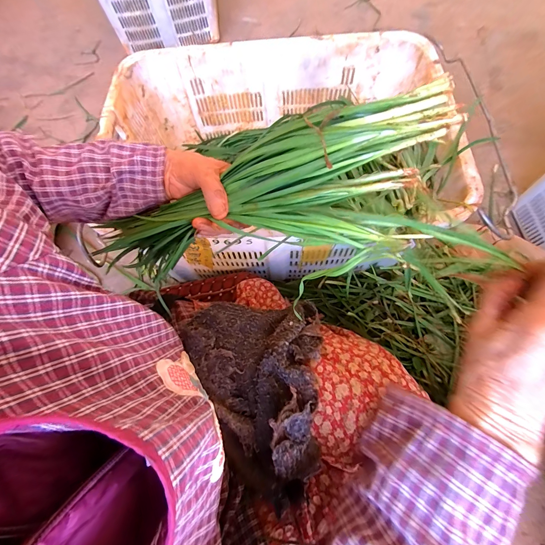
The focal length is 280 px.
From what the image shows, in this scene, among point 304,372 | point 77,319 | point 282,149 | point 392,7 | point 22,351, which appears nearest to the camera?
point 22,351

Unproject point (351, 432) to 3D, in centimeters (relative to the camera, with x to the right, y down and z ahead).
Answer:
(8.3, 17.1, 29.3)

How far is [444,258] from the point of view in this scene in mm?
757

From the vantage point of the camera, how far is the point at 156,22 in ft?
3.557

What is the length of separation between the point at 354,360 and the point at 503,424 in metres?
0.163

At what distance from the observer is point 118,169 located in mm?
302

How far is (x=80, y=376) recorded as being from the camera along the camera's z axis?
16.6cm

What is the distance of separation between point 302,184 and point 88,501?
0.820 ft

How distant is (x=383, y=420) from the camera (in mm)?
250

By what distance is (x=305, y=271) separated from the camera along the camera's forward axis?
2.162ft

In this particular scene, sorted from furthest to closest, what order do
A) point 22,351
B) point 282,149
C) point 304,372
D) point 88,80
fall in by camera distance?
point 88,80, point 304,372, point 282,149, point 22,351

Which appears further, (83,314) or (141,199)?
(141,199)

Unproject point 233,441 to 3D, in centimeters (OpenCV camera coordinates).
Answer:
(-4.8, 20.3, 32.8)

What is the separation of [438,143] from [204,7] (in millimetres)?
1083

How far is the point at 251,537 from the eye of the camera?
30.4 centimetres

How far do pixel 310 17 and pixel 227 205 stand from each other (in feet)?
5.053

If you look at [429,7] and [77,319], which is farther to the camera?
[429,7]

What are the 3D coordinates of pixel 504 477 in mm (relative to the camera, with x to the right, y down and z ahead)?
(154, 137, 185)

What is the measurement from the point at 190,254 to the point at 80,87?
1.169 meters

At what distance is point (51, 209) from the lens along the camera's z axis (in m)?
0.311

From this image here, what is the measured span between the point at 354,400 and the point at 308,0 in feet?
5.600

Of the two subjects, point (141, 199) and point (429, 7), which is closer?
point (141, 199)

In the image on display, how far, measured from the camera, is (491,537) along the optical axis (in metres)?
0.182
